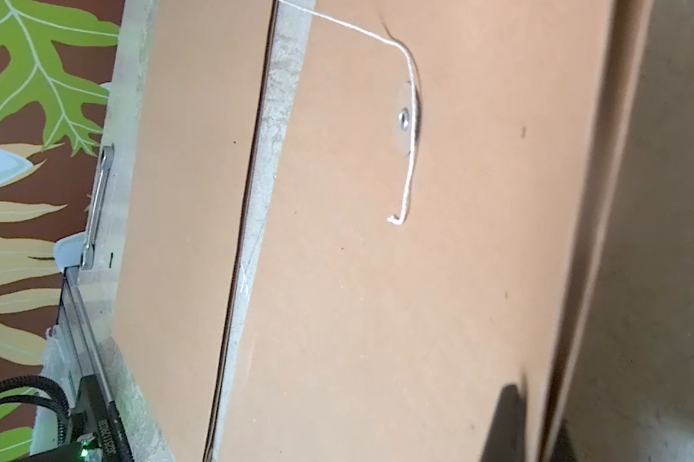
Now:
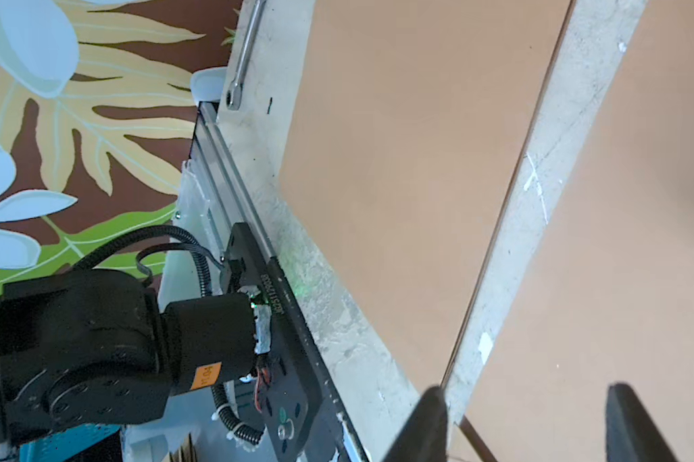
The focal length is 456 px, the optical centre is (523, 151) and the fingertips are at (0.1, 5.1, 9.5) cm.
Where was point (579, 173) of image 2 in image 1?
[261, 269]
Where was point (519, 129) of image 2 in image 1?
[235, 246]
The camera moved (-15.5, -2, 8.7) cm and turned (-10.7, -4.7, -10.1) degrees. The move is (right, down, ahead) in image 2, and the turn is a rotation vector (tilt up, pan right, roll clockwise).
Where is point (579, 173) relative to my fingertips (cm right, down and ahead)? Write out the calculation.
Match in image 1: (261, 269)
Lens distortion: small
Without the rotation = (261, 269) rotated by (10.7, 4.7, 10.1) degrees = (305, 138)
Parallax in x = 305 - 579 = -274 px
Pixels from centre = 305 - 523 = -218 px
Depth = (focal length * move right - pixels from centre * move ahead) / parallax = (456 * (-15.5) - (-218) * 8.7) / (-274) = (-7068 - (-1896.6)) / (-274) = -5171.4 / (-274) = 18.9 cm
Right of the camera = (x - centre x) * depth / focal length = (579 - 523) * 18.9 / 456 = 2.3 cm
Down from the camera = (y - centre y) * depth / focal length = (173 - 151) * 18.9 / 456 = 0.9 cm
Offset = (right, down, depth) - fingertips = (2.3, 0.9, 18.9) - (0.1, 5.1, 9.5) = (2.2, -4.2, 9.4) cm
Would the fingertips close on that exact spot? no
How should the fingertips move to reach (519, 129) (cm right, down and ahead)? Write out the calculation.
Match in image 1: (235, 246)
Lens distortion: small
Without the rotation = (235, 246) rotated by (10.7, 4.7, 10.1) degrees = (283, 112)
Parallax in x = 283 - 519 = -236 px
Pixels from centre = 283 - 523 = -240 px
Depth = (focal length * move right - pixels from centre * move ahead) / parallax = (456 * (-15.5) - (-240) * 8.7) / (-236) = (-7068 - (-2088)) / (-236) = -4980 / (-236) = 21.1 cm
Right of the camera = (x - centre x) * depth / focal length = (519 - 523) * 21.1 / 456 = -0.2 cm
Down from the camera = (y - centre y) * depth / focal length = (129 - 151) * 21.1 / 456 = -1.0 cm
Offset = (right, down, depth) - fingertips = (-0.2, -1.0, 21.1) - (0.1, 5.1, 9.5) = (-0.3, -6.1, 11.6) cm
Would the fingertips close on that exact spot? no
